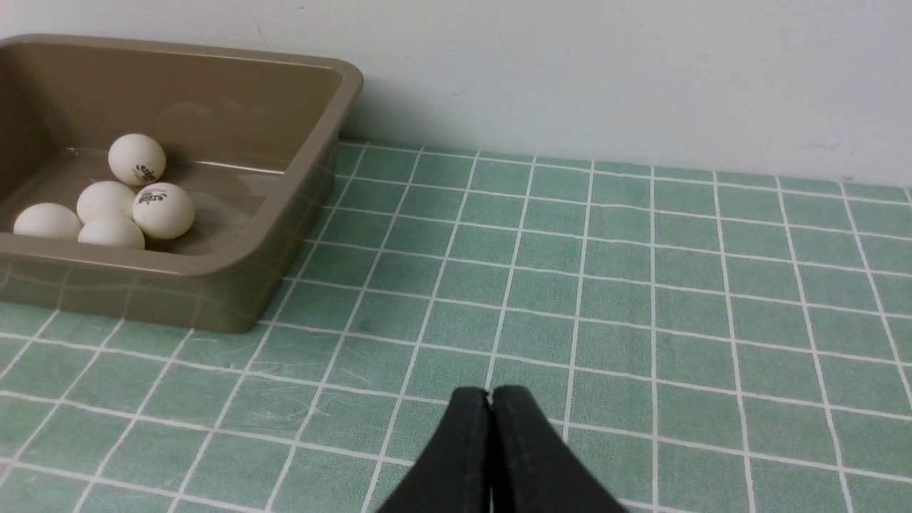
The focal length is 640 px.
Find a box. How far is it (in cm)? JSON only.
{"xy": [242, 109], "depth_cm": 49.9}
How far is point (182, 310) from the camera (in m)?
0.389
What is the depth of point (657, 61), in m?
0.473
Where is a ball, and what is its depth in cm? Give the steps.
Location: (137, 159)
Edges: (137, 134), (137, 185)
Size in the image = 185 - 134 = 51 px
True size: about 3.9 cm
Depth = focal length * true size / size in the image = 640 * 3.9 / 51 = 48.9 cm
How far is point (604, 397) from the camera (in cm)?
37.3
